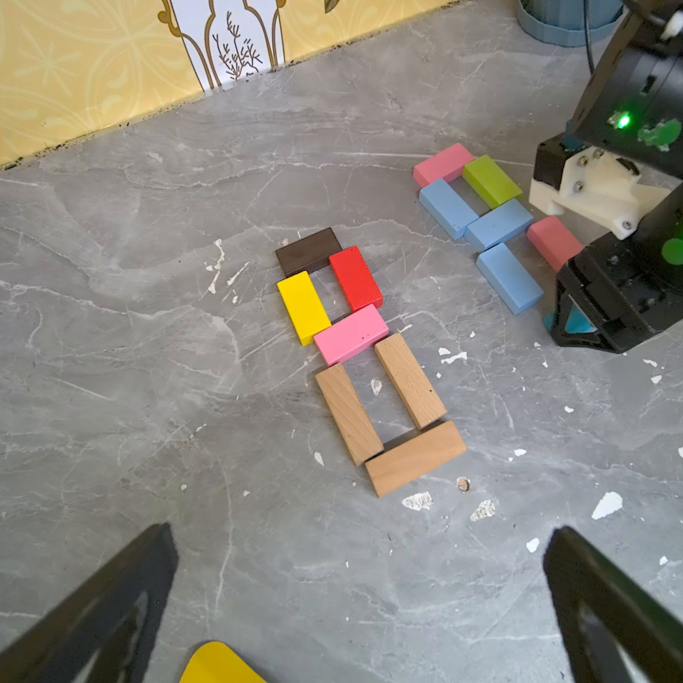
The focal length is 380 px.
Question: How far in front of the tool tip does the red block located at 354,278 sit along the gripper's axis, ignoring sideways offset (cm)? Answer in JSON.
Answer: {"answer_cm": 26.9}

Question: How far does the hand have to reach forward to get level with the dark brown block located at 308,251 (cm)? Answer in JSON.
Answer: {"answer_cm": 29.5}

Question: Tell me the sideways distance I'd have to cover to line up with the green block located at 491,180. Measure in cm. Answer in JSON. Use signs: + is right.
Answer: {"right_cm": 13.9}

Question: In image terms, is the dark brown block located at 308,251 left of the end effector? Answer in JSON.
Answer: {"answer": true}

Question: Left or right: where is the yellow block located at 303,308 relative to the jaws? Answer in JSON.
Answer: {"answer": "left"}

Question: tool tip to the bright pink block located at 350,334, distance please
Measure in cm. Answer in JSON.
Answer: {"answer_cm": 23.5}

